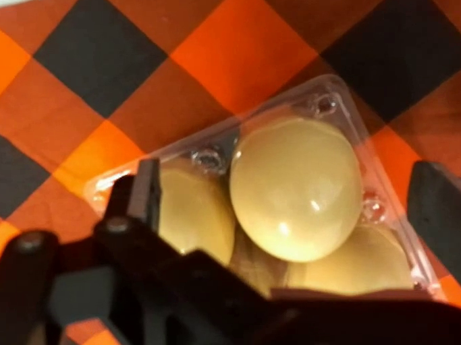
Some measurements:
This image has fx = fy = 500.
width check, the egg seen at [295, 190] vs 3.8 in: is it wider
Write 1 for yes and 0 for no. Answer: 0
